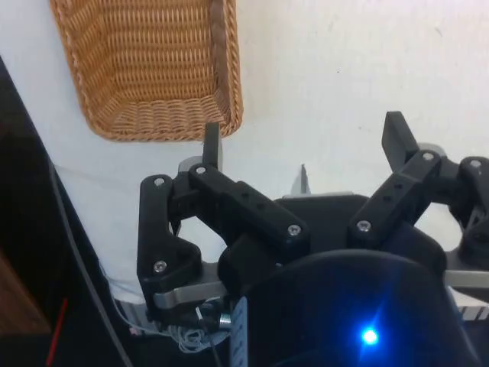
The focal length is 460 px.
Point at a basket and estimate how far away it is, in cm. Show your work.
Location: (153, 64)
Edges: (71, 70), (239, 70)
Apparent size = 239 - 71 = 168 px
True size ≈ 18.9 cm
Depth = focal length * true size / apparent size = 460 * 18.9 / 168 = 51.8 cm
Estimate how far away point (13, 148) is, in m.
1.232
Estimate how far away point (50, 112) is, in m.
0.640
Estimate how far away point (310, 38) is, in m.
0.565
